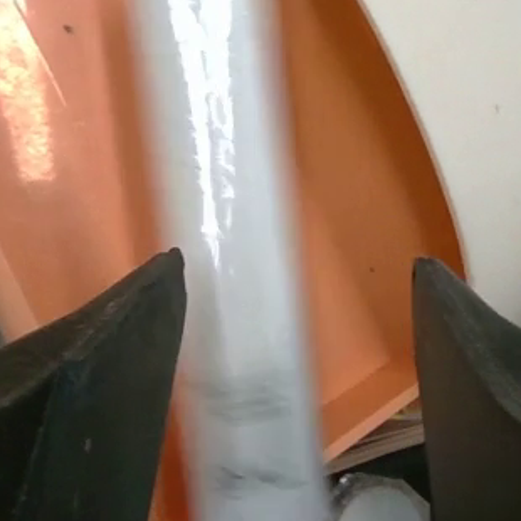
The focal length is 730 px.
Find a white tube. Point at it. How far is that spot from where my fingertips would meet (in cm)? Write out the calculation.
Where the fingertips would meet: pixel (294, 273), depth ≈ 14.9 cm
White tube: pixel (209, 168), depth ≈ 20.2 cm
Ahead = object depth - fingertip depth = 20.2 - 14.9 = 5.3 cm
Right of the fingertips ≈ -2.6 cm
Down from the fingertips ≈ -2.2 cm
Distance = √(ahead² + right² + down²) = √(5.3² + (-2.6)² + (-2.2)²) = 6.3 cm
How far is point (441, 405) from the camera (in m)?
0.111
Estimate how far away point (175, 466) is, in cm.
20.4
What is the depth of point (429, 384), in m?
0.124
